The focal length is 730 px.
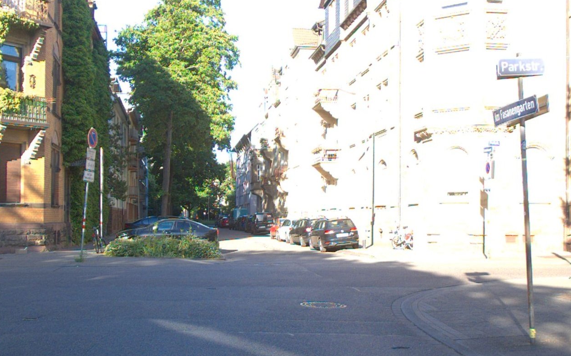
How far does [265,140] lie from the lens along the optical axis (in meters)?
76.0

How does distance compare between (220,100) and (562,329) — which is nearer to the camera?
(562,329)

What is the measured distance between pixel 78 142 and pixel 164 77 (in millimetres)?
16264

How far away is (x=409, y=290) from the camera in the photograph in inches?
580

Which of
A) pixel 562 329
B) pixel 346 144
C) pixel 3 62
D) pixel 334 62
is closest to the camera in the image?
pixel 562 329

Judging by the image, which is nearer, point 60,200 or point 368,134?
point 60,200

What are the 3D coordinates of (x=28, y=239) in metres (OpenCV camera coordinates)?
(-9.23, 2.11, 26.09)

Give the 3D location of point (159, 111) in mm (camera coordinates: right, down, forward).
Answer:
(-8523, -4302, 49889)

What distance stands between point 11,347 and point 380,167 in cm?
2952

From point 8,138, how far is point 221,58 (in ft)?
88.3

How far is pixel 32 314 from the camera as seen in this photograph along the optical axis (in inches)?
412

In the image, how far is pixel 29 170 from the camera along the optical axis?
26333 millimetres

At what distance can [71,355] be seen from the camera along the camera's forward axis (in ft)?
24.8

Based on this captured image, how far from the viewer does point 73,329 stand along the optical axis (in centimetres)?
930

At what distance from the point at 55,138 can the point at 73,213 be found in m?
5.34

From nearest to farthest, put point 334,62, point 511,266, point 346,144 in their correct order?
point 511,266
point 346,144
point 334,62

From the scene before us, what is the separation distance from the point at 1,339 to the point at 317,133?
45042 millimetres

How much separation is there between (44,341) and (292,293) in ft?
19.3

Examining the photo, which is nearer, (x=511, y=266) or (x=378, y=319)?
(x=378, y=319)

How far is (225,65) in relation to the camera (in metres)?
50.5

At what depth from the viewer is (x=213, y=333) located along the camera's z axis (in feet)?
29.5

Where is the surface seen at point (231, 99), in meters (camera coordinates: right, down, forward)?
(-3.65, -5.01, 49.36)

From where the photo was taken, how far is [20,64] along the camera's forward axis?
26.3 m
